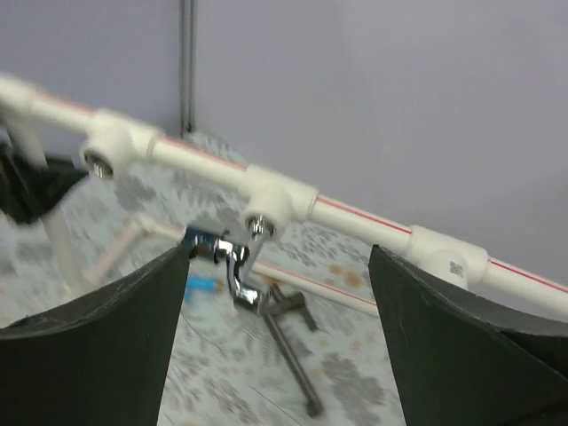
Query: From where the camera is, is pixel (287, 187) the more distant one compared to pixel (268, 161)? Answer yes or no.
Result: No.
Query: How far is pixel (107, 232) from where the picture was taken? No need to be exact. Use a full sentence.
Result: From the lens, pixel (107, 232) is about 695 mm away.
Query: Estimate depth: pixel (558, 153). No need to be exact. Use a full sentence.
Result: In this image, the depth of pixel (558, 153) is roughly 509 mm.
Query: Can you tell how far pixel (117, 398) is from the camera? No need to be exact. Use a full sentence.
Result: The camera sees pixel (117, 398) at a depth of 85 mm.
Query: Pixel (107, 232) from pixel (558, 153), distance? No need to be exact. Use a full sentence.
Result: The vector from pixel (107, 232) to pixel (558, 153) has a length of 793 mm.
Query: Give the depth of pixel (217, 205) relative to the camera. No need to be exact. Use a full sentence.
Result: The distance between the lens and pixel (217, 205) is 807 mm.
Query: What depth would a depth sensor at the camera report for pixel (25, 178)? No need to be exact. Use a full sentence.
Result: The estimated depth of pixel (25, 178) from the camera is 356 mm.
